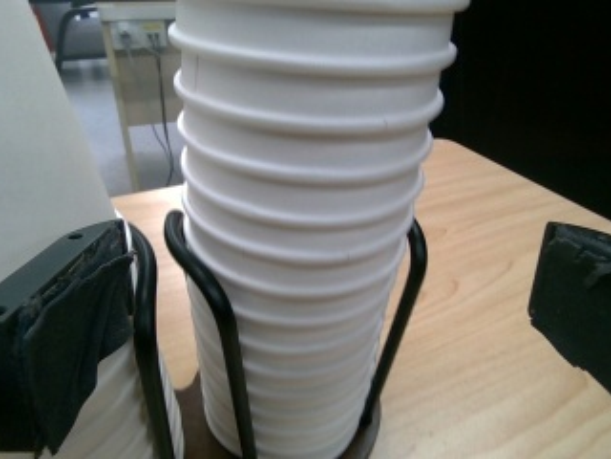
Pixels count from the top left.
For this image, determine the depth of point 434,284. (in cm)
33.8 centimeters

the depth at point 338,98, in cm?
10.3 centimeters

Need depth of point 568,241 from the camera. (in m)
0.081 meters

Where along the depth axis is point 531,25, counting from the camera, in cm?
110.5 centimeters

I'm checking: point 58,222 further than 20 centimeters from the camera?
No

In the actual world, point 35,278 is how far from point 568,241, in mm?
96 millimeters

